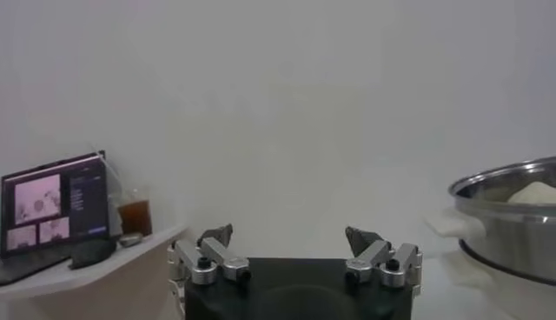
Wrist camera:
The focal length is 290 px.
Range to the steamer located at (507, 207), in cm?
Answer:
28.5 cm
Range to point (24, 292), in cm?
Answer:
49.6 cm
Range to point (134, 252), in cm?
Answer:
60.9 cm
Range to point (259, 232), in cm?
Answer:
78.5 cm
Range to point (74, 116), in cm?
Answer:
88.8 cm
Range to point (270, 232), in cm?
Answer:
77.8 cm
